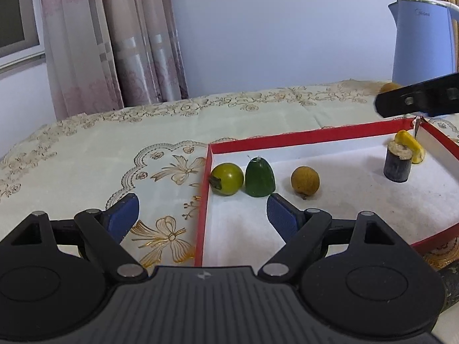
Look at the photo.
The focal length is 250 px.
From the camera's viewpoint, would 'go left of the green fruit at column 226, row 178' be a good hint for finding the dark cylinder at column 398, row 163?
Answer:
no
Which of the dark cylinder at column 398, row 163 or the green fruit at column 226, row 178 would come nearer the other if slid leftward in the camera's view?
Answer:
the dark cylinder
